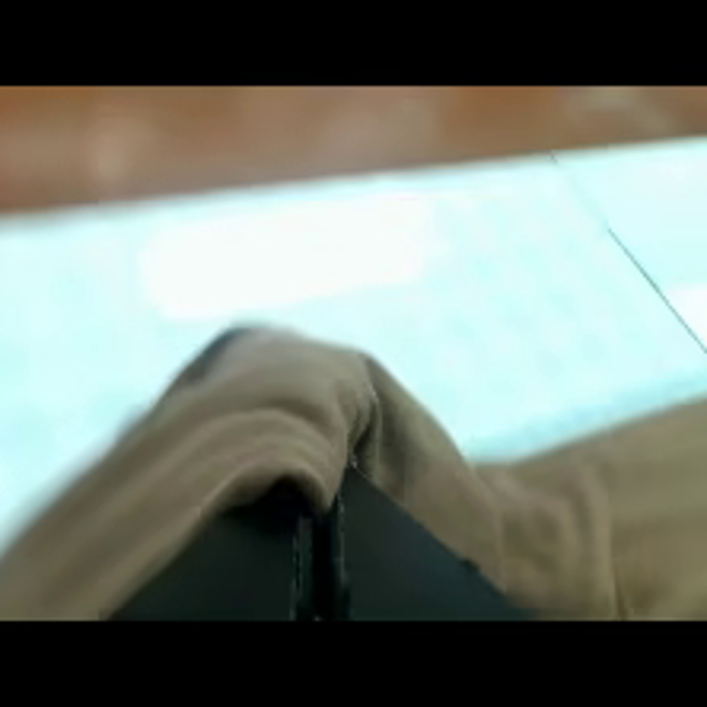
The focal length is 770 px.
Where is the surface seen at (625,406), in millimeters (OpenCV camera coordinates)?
(304, 59, 865)

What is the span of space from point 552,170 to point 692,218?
22.6cm

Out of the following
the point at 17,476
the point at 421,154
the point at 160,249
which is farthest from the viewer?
the point at 421,154

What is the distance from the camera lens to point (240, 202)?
859mm

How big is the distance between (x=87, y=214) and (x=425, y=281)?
0.37m

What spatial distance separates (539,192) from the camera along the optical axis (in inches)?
41.49

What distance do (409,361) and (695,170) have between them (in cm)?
70.0

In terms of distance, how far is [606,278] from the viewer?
98.9cm

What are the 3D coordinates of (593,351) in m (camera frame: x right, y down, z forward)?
(0.280, -0.002, 0.901)

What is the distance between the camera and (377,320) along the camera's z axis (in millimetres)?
820

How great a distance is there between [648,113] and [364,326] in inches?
29.72

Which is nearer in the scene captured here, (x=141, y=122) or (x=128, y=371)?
(x=128, y=371)

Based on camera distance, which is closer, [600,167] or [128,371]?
[128,371]

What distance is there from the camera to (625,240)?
1049mm

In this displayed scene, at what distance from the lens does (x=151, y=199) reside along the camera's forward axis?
2.684 ft

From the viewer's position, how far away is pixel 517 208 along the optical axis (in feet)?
3.34

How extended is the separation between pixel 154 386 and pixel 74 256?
0.17 meters

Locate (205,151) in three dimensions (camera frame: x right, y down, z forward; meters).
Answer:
(-0.172, -0.235, 0.887)

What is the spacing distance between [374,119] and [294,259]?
302 mm

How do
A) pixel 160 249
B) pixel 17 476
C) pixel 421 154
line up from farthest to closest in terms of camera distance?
pixel 421 154 > pixel 160 249 > pixel 17 476

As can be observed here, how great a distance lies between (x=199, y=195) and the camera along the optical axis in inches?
33.21

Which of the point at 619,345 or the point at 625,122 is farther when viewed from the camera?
the point at 625,122

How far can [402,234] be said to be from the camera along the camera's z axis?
916 millimetres
